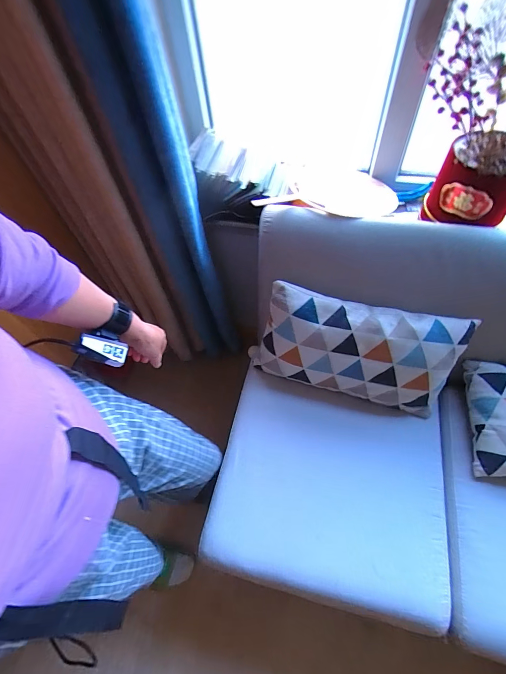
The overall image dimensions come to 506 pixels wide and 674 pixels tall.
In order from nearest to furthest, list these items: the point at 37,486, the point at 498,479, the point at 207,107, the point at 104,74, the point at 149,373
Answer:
the point at 37,486 < the point at 104,74 < the point at 498,479 < the point at 207,107 < the point at 149,373

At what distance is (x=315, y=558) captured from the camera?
64.3 centimetres

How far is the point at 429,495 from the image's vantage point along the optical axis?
27.70 inches

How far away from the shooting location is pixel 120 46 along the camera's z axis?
1.613 ft

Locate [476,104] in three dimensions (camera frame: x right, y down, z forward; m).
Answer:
(0.412, -0.428, 0.595)

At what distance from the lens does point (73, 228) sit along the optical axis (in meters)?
0.838

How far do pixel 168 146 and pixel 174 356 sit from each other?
77.3 cm

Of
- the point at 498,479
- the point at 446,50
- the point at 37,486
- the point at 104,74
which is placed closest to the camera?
the point at 37,486

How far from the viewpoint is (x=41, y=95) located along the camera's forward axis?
0.564 m

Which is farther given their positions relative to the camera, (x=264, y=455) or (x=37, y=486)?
(x=264, y=455)

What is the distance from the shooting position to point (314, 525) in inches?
26.89

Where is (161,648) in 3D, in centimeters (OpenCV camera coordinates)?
(-24.4, 83.4, 86.1)

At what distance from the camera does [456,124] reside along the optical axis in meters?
0.642

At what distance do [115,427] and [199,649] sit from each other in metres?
0.824

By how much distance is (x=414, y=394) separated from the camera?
74.2 centimetres

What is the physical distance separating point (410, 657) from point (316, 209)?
3.764ft

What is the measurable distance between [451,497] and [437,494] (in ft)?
0.092

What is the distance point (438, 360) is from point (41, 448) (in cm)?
71.3

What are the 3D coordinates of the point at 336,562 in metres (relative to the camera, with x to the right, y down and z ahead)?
(0.165, 0.444, 0.636)

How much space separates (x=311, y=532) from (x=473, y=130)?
0.878 metres

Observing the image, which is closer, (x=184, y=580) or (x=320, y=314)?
(x=320, y=314)

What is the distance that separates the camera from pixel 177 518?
951mm

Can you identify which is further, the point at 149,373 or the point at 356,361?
the point at 149,373
